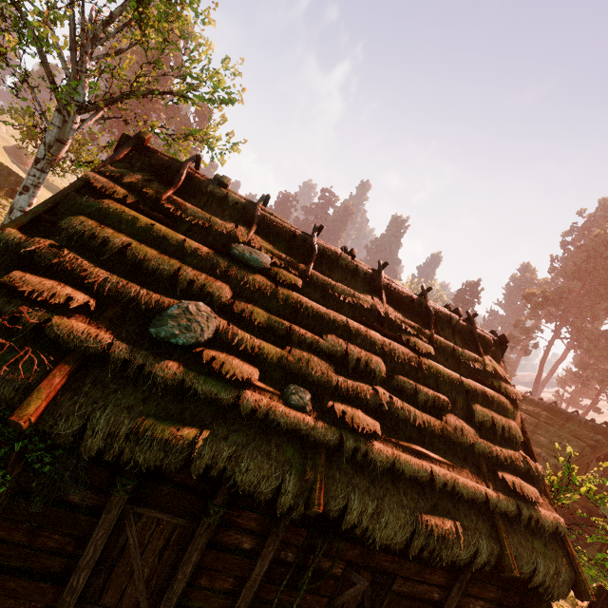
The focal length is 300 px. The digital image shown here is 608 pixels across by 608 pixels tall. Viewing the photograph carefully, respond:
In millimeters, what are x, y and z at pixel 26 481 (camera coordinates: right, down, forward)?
(-3920, 2500, 4289)

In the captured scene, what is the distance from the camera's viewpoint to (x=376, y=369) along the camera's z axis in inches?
265

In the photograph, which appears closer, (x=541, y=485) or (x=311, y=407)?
(x=311, y=407)

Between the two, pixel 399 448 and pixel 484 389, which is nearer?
pixel 399 448

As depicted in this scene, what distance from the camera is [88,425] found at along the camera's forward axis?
3.98 metres

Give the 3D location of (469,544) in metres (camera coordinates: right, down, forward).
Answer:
(3.00, 4.36, 5.51)

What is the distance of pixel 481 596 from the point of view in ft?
20.3

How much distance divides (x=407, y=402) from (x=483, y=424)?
8.03 feet

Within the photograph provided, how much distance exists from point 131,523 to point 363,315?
6.11 metres

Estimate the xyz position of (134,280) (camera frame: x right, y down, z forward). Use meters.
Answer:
(-3.02, -0.42, 5.42)

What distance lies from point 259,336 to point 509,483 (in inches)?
244

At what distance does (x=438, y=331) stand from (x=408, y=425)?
3.63 meters

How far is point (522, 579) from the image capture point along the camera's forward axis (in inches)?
233

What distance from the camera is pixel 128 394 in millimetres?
4348

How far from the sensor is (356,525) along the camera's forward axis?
5.32 metres

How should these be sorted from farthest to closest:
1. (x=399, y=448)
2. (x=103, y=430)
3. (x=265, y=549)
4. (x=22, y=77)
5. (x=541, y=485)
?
(x=22, y=77) > (x=541, y=485) > (x=399, y=448) > (x=265, y=549) > (x=103, y=430)

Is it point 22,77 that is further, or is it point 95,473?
point 22,77

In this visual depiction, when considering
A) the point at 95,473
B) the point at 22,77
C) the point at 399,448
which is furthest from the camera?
the point at 22,77

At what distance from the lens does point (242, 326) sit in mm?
5969

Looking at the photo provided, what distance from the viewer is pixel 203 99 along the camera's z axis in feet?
37.1

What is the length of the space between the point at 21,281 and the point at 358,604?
803 centimetres

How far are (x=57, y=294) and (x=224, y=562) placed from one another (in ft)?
16.3

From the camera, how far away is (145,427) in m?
4.12
